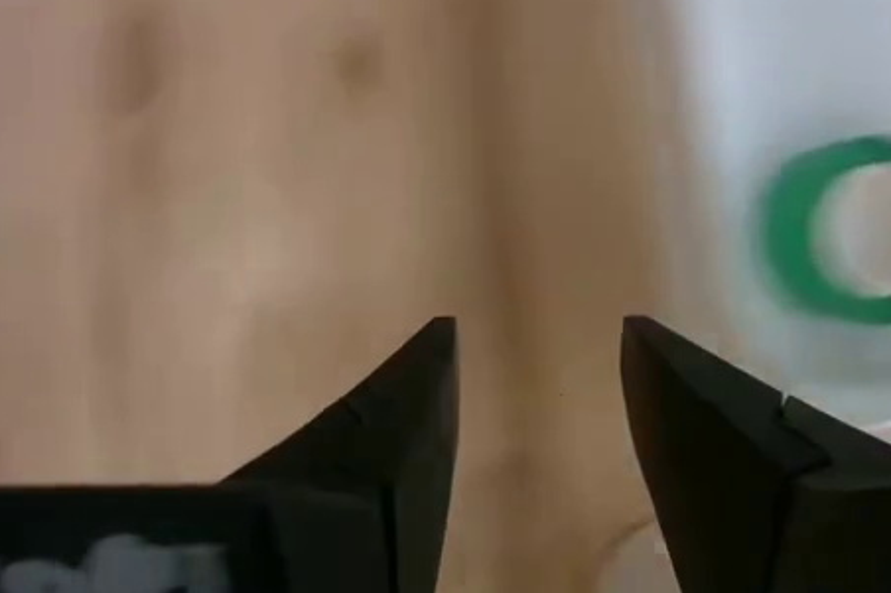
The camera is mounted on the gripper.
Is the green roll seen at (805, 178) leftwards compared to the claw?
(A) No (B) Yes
A

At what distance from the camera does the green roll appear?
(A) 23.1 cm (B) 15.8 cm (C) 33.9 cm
A

